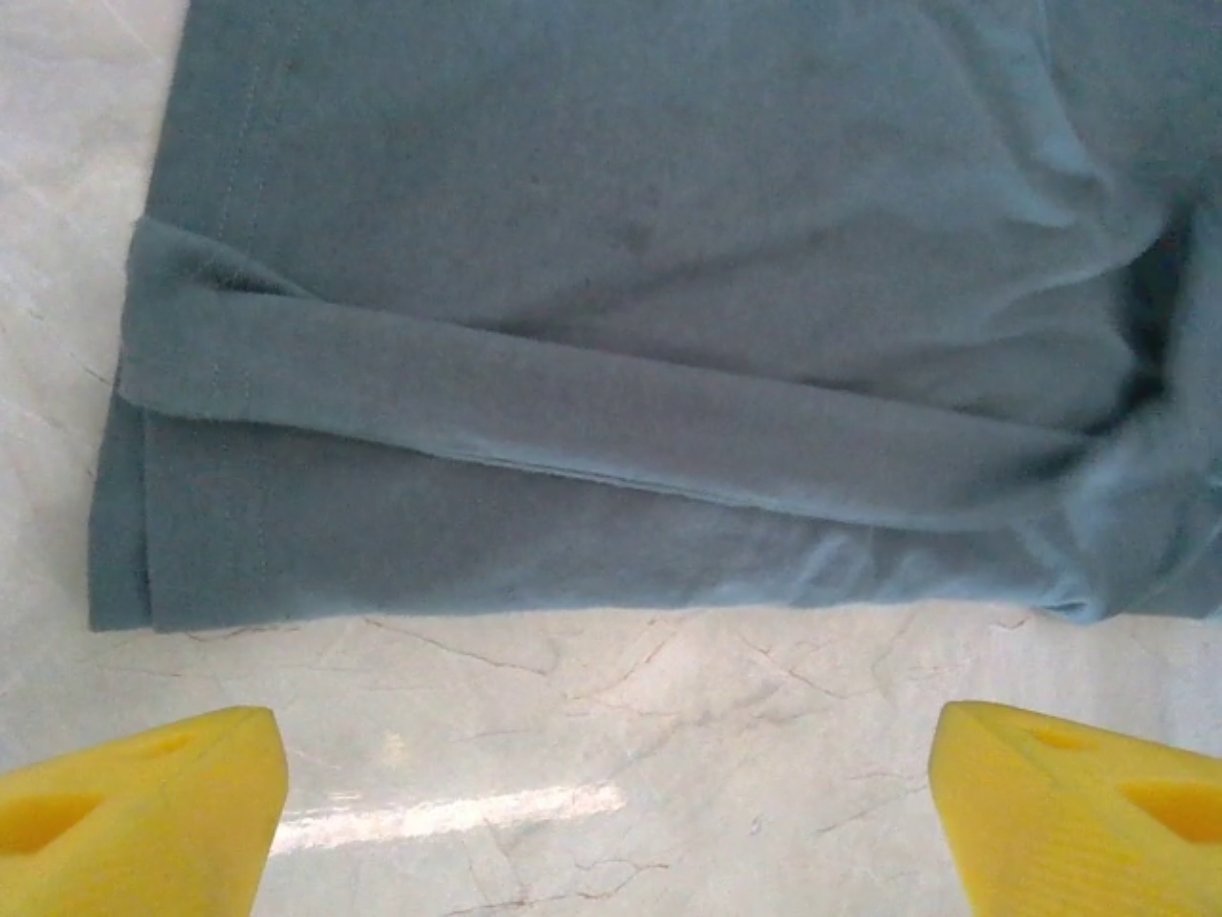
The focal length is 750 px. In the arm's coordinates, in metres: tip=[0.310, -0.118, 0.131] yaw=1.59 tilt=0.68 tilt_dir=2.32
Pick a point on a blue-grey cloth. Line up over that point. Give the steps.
Blue-grey cloth: at (659, 304)
Spot straight below the gripper: (375, 595)
Gap right in the picture ~ 0.084 m
Gap up in the picture ~ 0.079 m
Picture right, in the arm's axes = (cos(yaw), sin(yaw)) = (cos(1.59), sin(1.59)) = (-0.019, 1.000)
Picture up, in the arm's axes = (-sin(yaw), cos(yaw)) = (-1.000, -0.019)
Move = gap right * picture right + gap up * picture up = 0.084 * (-0.019, 1.000) + 0.079 * (-1.000, -0.019) = (-0.081, 0.082) m
New position = tip + move = (0.310, -0.118) + (-0.081, 0.082) = (0.229, -0.036) m
Length of the move = sqrt((-0.081)**2 + 0.082**2) = 0.115 m
Lined up before the move (within 0.02 m)? 0.115 >= 0.02, so no
